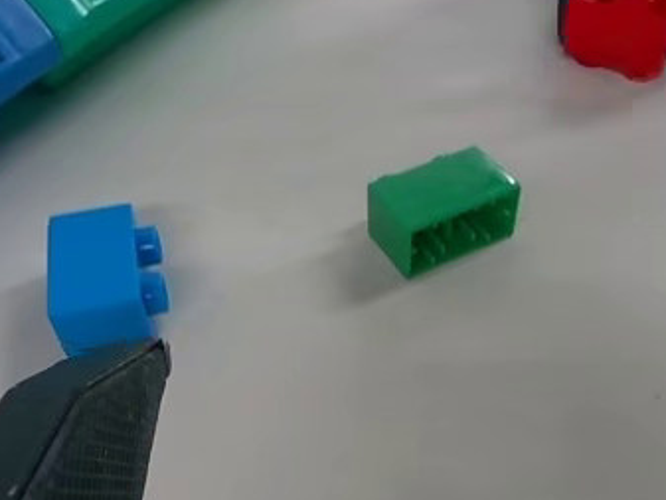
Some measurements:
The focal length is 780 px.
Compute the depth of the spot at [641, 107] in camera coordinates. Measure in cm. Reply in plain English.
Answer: The spot at [641, 107] appears at a camera distance of 22.1 cm.
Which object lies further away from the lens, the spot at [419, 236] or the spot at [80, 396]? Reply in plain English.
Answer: In this photo, of the spot at [419, 236] and the spot at [80, 396], the more distant one is the spot at [419, 236].
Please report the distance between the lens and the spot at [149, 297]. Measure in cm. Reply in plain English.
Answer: Looking through the camera, the spot at [149, 297] is about 17.2 cm away.
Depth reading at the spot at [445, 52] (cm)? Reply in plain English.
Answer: The spot at [445, 52] lies at roughly 25.0 cm from the camera.
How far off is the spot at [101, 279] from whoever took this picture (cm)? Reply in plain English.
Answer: By my estimate, the spot at [101, 279] is 16.8 cm from the camera.
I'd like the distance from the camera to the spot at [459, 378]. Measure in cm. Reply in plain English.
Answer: From where the picture was taken, the spot at [459, 378] is about 15.5 cm away.
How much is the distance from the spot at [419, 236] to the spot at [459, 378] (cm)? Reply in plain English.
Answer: Measured point to point, the spot at [419, 236] and the spot at [459, 378] are 3.7 cm apart.
